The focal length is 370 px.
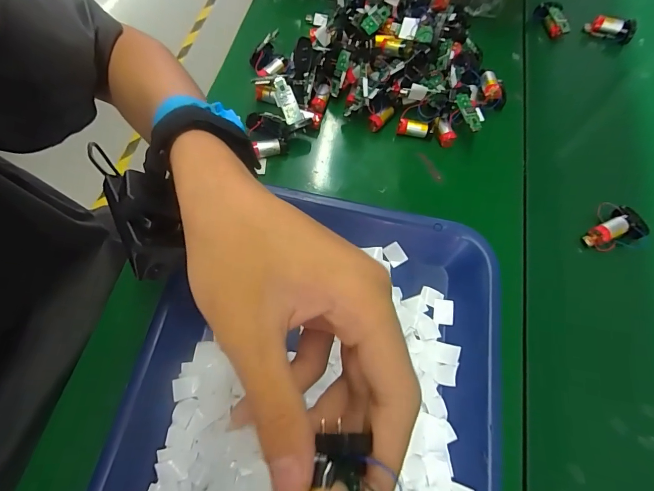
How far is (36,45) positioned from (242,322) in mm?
219

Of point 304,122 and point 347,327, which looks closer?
point 347,327

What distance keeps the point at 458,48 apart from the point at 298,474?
417 millimetres

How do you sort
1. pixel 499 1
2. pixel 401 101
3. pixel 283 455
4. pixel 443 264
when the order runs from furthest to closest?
pixel 499 1
pixel 401 101
pixel 443 264
pixel 283 455

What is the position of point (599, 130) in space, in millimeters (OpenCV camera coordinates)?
(705, -299, 967)

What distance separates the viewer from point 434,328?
0.308 metres

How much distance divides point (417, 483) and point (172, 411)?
6.92 inches

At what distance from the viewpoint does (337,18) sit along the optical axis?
0.395 m

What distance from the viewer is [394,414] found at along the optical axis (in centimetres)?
12.9

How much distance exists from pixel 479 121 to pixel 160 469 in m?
0.398

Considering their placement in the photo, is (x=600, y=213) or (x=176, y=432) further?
(x=600, y=213)

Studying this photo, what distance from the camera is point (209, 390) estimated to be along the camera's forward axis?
27.2 centimetres

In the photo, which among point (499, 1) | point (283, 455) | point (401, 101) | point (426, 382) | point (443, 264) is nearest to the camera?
point (283, 455)

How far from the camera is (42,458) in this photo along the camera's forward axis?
0.846ft

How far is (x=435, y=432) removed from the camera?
270mm

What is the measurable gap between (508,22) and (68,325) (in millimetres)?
664

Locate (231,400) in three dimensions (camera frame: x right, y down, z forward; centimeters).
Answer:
(-7.1, 11.4, 27.1)

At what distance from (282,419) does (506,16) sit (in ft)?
2.035

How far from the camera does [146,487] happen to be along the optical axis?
24.5 cm

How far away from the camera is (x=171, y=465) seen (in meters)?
0.250

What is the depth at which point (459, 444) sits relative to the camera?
0.875ft

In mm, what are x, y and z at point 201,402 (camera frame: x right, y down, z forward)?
(-92, 115, 268)
